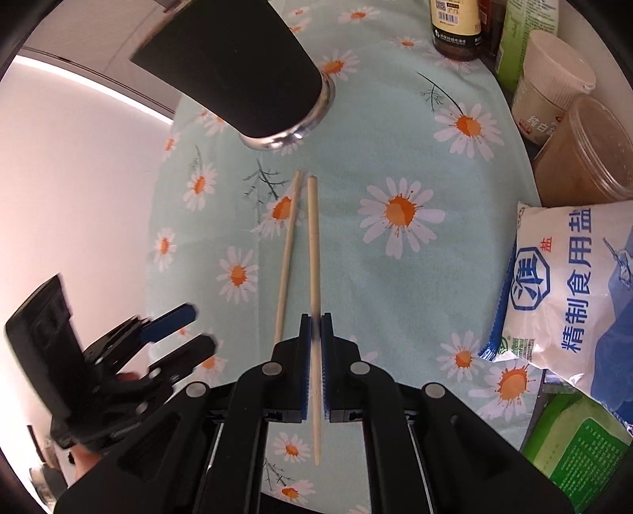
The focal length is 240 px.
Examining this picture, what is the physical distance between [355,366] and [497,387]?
0.456ft

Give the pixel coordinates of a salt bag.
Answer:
[573, 288]

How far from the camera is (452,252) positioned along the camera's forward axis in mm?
148

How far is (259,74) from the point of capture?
0.137 metres

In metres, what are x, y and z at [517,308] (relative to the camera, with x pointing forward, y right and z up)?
(0.107, 0.123, -0.028)

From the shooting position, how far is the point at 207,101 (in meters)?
0.154

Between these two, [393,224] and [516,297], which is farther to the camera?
[393,224]

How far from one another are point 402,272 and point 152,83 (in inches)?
63.14

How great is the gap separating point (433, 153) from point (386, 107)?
0.062 metres

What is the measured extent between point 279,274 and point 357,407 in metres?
0.149

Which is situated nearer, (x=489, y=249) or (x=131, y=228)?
(x=489, y=249)

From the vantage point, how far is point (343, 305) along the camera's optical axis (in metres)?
0.178

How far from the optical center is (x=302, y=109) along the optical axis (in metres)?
0.189

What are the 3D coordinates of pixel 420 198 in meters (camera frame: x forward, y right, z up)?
(0.160, 0.077, 0.046)

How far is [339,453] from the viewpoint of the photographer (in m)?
0.165

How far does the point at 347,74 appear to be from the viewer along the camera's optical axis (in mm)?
194

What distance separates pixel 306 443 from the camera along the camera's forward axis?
0.178m
